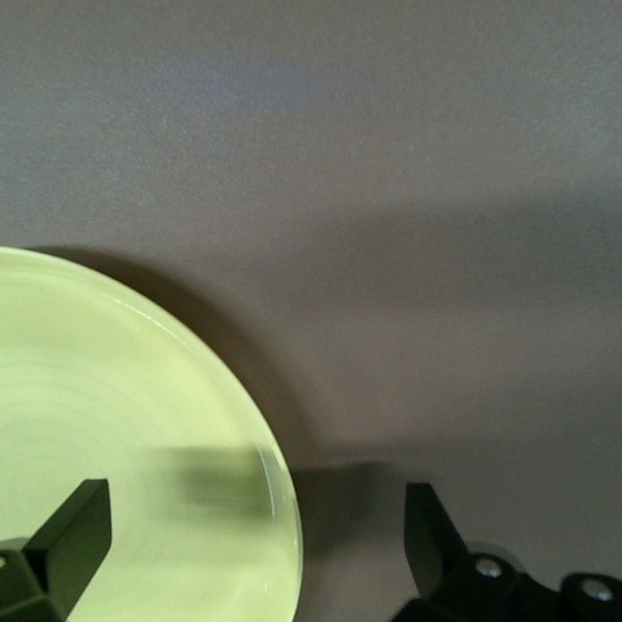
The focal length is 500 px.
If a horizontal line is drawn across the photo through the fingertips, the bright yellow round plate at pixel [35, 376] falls above it.
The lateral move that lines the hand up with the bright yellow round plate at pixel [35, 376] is 3in to the left.
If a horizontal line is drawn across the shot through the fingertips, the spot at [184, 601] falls below it.
